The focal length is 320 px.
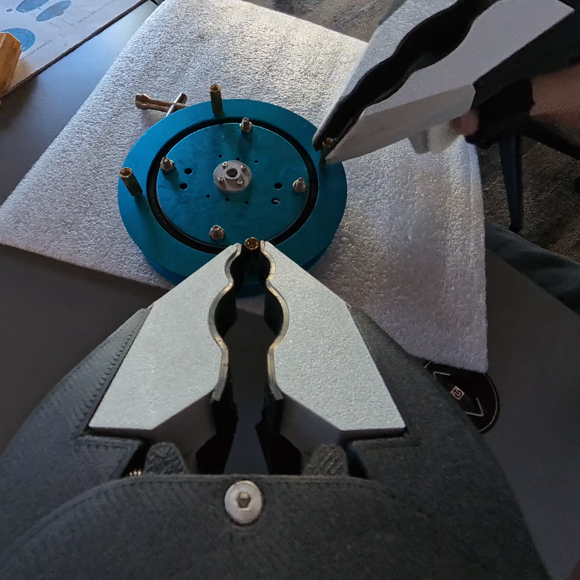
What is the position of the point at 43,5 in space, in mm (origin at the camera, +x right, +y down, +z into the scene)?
(-233, -270, 270)

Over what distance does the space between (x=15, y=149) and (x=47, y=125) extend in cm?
2.9

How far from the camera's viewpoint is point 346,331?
0.090 m

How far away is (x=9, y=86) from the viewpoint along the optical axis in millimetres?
226

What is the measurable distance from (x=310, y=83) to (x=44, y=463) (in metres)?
0.271

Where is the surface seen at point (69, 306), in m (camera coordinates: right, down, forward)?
(-0.120, 0.009, 0.163)

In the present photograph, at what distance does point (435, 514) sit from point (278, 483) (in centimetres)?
2.6

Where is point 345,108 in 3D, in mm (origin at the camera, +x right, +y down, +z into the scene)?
(26, -90, 160)

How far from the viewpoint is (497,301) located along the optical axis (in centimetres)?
18.1

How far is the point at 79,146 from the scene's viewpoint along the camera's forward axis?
0.204 meters

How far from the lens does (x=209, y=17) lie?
274 mm

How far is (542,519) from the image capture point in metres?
0.143

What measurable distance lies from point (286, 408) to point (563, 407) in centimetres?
15.3

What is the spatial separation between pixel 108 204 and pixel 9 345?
3.75 inches

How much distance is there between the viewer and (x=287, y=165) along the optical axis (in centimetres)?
17.5

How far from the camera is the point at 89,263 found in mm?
172

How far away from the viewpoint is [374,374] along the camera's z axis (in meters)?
0.079
